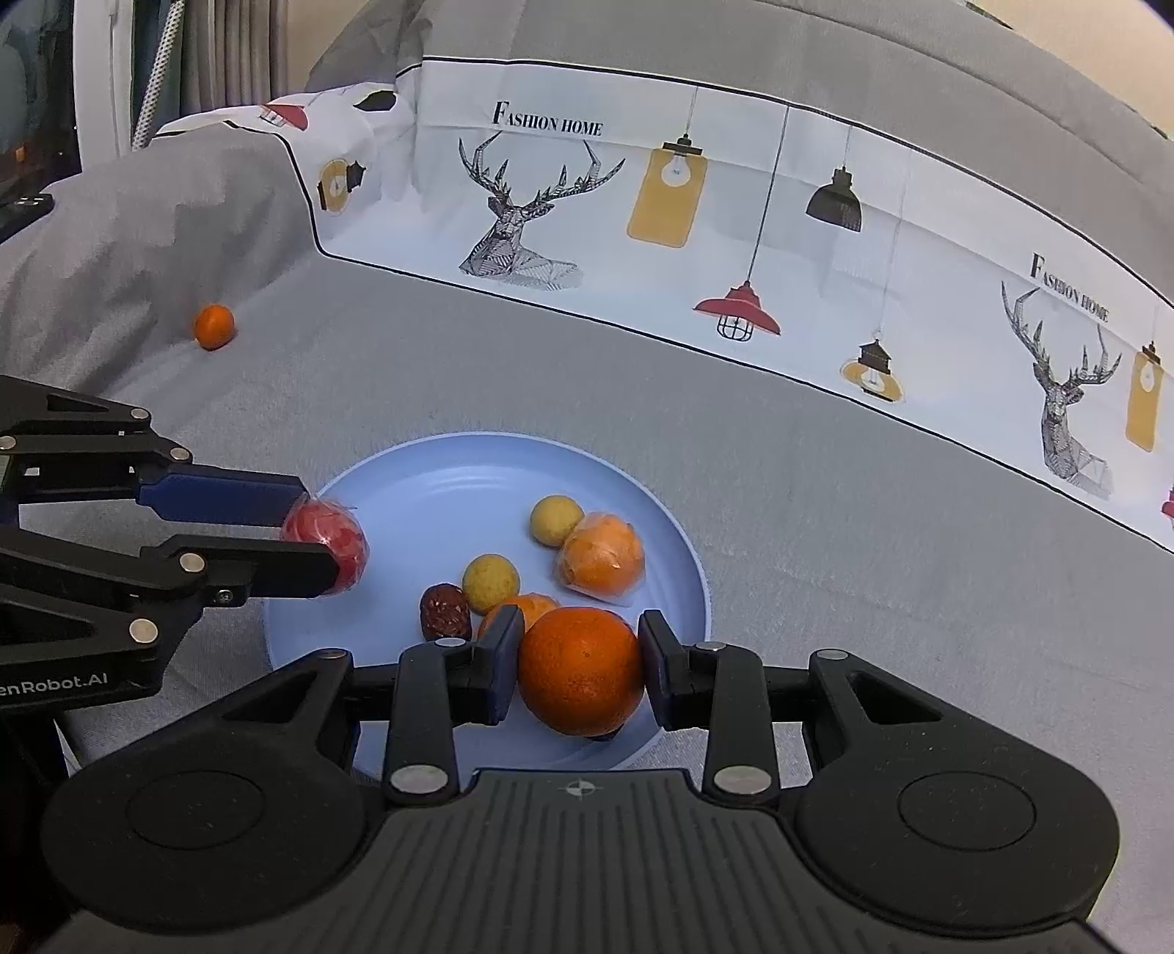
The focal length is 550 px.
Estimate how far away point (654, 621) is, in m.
0.13
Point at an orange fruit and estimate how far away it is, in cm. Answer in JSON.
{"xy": [580, 674], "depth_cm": 12.6}
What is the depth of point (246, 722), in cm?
6.3
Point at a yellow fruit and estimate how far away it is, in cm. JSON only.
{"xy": [491, 581], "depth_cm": 24.1}
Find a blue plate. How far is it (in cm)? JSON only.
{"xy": [450, 498], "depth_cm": 29.3}
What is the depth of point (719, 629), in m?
0.26
